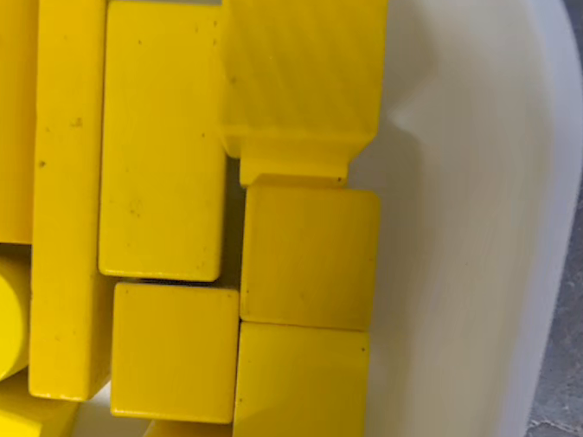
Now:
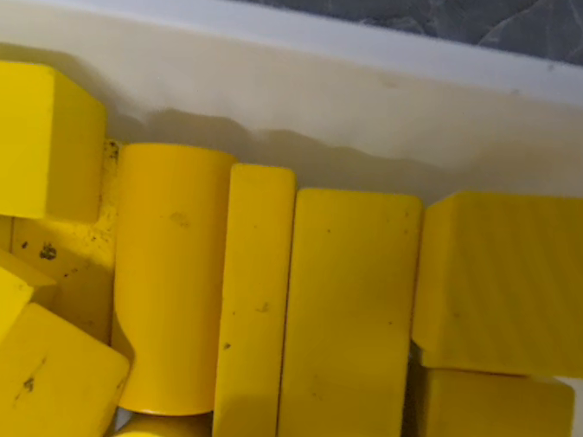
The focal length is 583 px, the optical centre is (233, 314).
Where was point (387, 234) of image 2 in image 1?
[199, 46]
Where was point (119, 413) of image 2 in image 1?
out of view
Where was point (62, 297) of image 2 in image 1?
out of view
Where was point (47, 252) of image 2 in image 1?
out of view
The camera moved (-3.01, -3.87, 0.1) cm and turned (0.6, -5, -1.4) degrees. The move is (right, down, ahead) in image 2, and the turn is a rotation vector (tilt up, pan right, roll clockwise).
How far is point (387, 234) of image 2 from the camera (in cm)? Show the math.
In image 1: (199, 46)
Lens distortion: small, but non-square pixels can throw off triangulation
Estimated depth ≈ 13.3 cm
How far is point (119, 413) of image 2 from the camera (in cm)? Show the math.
In image 1: out of view, so can't triangulate
Estimated depth ≈ 14.7 cm
